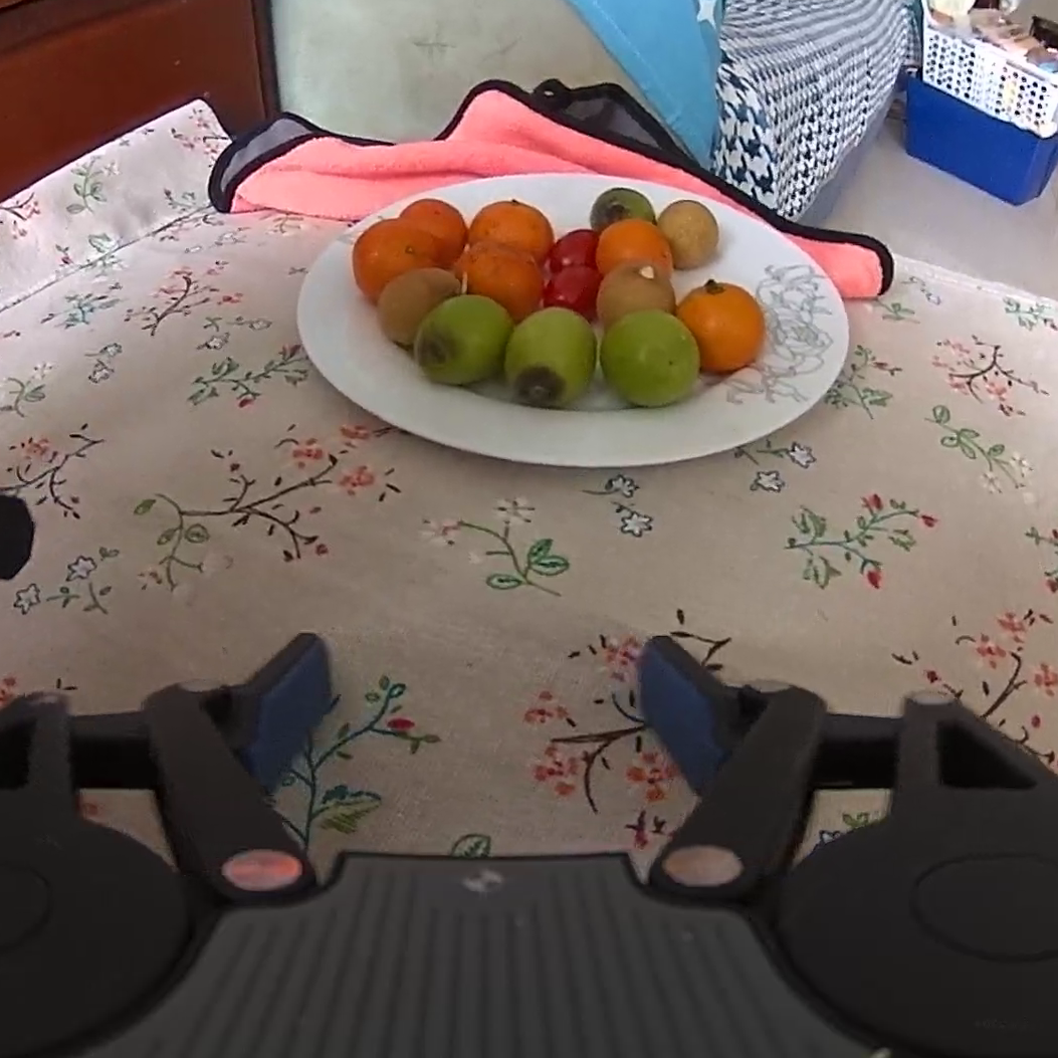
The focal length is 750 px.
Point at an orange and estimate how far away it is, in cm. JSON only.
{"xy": [722, 316], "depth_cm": 22.7}
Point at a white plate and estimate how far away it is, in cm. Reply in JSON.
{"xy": [371, 372], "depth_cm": 23.7}
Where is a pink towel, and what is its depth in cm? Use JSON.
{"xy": [327, 176], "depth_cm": 35.8}
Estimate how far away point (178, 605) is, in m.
0.18
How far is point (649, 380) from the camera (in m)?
0.21
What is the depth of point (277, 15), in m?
0.46
